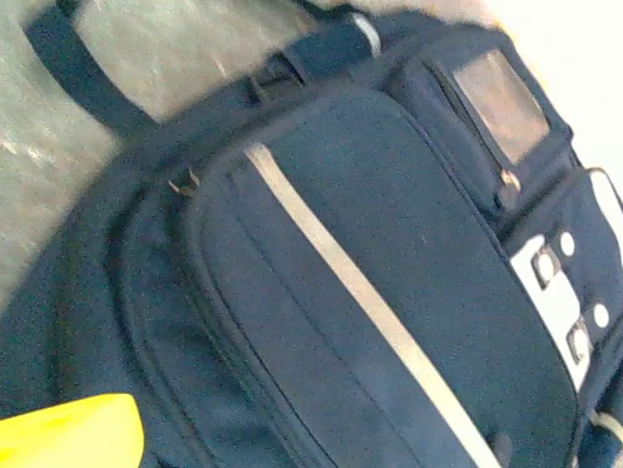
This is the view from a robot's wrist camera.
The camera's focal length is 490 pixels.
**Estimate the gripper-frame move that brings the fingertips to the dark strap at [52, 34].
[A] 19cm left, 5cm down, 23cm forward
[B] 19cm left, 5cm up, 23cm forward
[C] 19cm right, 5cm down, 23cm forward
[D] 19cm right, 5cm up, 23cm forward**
B

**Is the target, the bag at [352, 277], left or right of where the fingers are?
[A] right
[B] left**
B

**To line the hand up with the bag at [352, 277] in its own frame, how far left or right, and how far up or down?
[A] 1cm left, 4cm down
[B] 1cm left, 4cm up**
A

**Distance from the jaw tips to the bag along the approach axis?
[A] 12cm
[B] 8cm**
A

